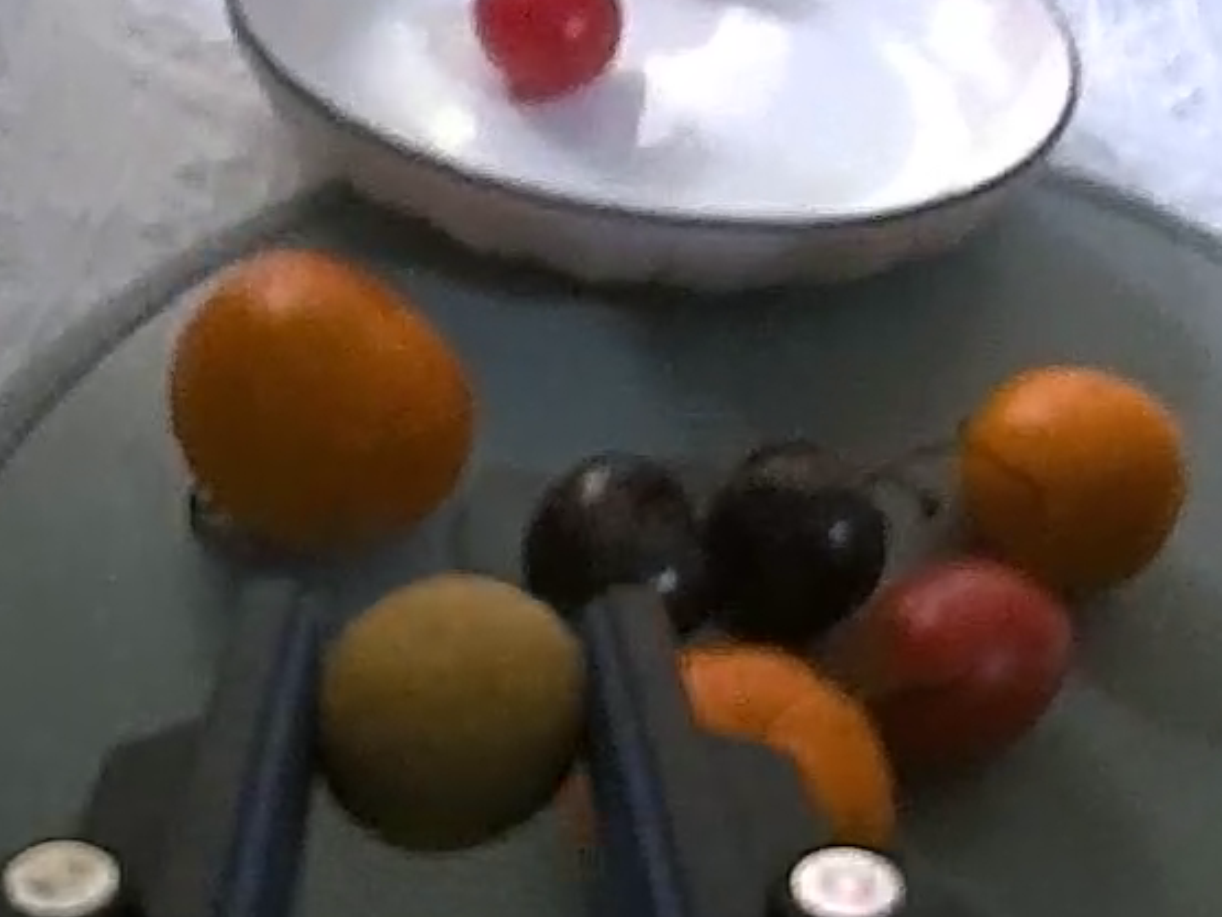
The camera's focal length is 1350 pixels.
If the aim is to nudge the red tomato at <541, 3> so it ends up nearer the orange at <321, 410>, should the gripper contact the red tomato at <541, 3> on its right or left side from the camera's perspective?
right
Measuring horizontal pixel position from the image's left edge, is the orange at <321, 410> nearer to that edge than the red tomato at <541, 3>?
yes
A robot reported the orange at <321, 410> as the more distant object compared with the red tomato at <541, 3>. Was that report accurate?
no
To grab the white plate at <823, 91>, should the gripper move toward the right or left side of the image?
right
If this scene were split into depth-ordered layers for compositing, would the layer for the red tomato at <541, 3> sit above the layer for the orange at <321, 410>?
no
